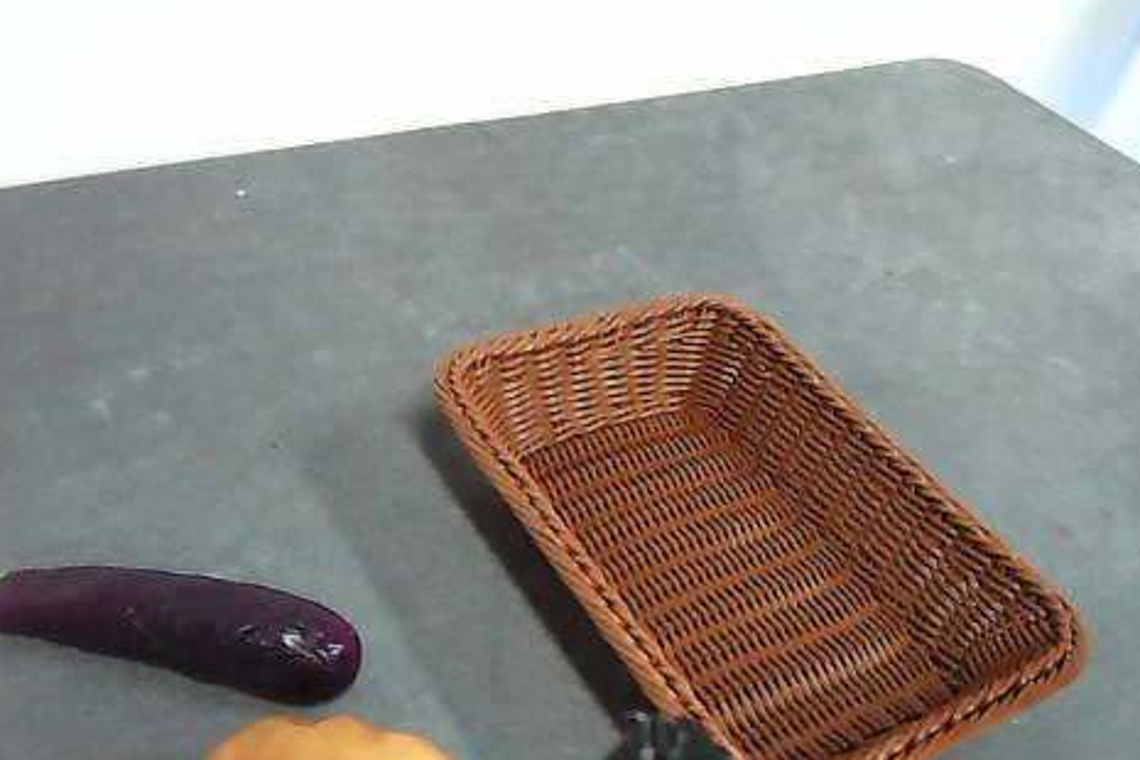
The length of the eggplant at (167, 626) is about 15.2 centimetres.
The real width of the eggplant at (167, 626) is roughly 3.9 centimetres.
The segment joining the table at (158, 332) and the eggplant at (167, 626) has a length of 25.0 centimetres.
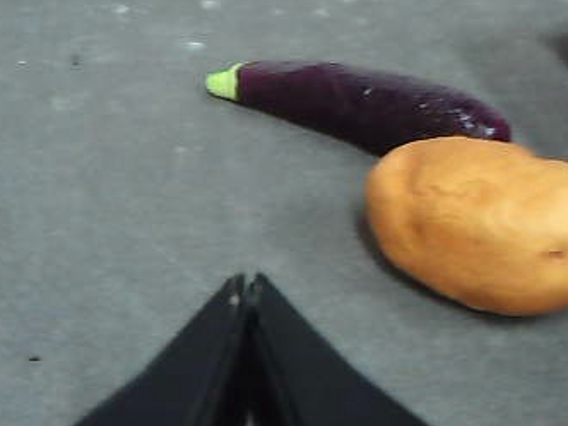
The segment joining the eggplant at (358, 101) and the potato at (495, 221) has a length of 13.0 centimetres.
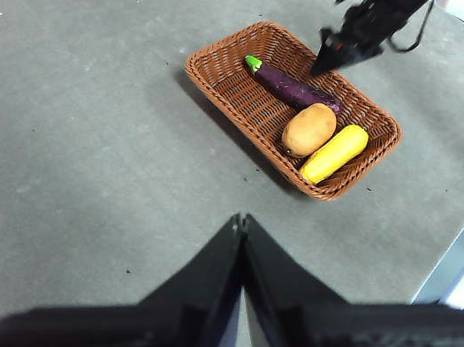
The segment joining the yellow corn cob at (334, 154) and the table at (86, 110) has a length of 36.1 centimetres.
